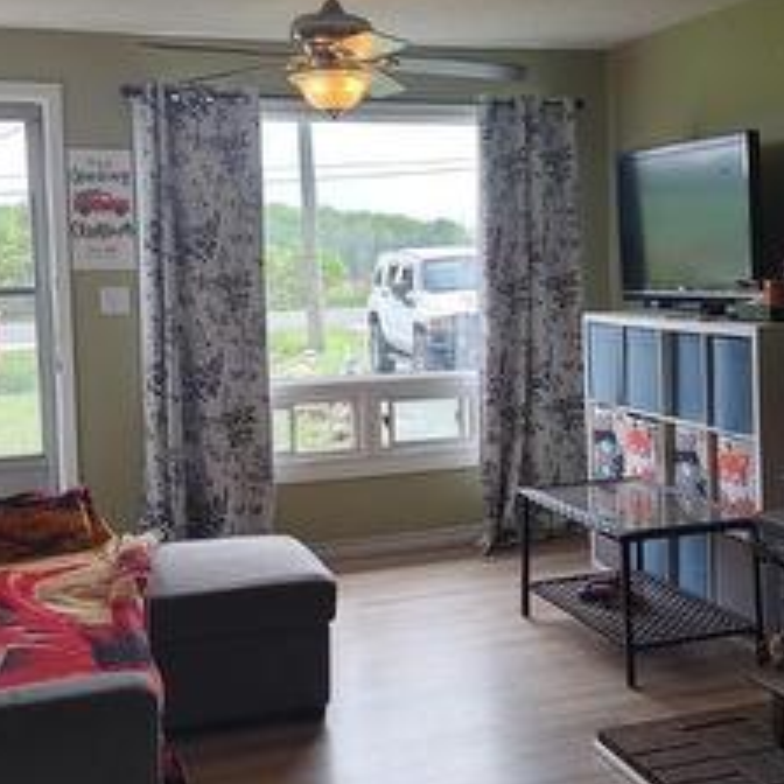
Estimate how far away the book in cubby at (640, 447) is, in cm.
497.7
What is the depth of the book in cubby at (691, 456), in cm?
466.0
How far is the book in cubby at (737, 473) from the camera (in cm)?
437.5
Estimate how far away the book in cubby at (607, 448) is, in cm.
526.2
